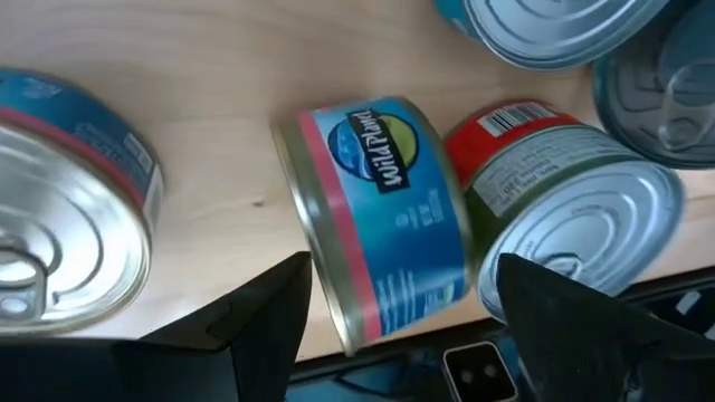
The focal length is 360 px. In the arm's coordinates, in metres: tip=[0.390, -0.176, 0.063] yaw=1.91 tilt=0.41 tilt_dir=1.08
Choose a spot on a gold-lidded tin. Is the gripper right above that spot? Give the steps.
Gold-lidded tin: pixel (378, 195)
Where the gripper would land: (394, 267)
Gap right in the image ≈ -0.005 m
Gap up in the image ≈ 0.025 m
Image right, in the arm's axes = (cos(yaw), sin(yaw)) = (cos(1.91), sin(1.91)) = (-0.333, 0.943)
Image up, in the arm's axes = (-sin(yaw), cos(yaw)) = (-0.943, -0.333)
Move = gap right × image right + gap up × image up = -0.005 × (-0.333, 0.943) + 0.025 × (-0.943, -0.333) = (-0.022, -0.013) m
Goal = tip + move = (0.390, -0.176) + (-0.022, -0.013) = (0.368, -0.189) m
Distance to move = √((-0.022)² + (-0.013)²) = 0.026 m
Lined up (within 0.02 m)? 0.026 ≥ 0.02, so no
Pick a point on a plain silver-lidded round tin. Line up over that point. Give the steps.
Plain silver-lidded round tin: pixel (547, 35)
Where the gripper would land: (394, 267)
Gap right in the image ≈ 0.067 m
Gap up in the image ≈ 0.054 m
Image right, in the arm's axes = (cos(yaw), sin(yaw)) = (cos(1.91), sin(1.91)) = (-0.333, 0.943)
Image up, in the arm's axes = (-sin(yaw), cos(yaw)) = (-0.943, -0.333)
Move = gap right × image right + gap up × image up = 0.067 × (-0.333, 0.943) + 0.054 × (-0.943, -0.333) = (-0.073, 0.045) m
Goal = tip + move = (0.390, -0.176) + (-0.073, 0.045) = (0.317, -0.131) m
Distance to move = √((-0.073)² + 0.045²) = 0.086 m
Lined up already (within 0.02 m)? 0.086 ≥ 0.02, so no
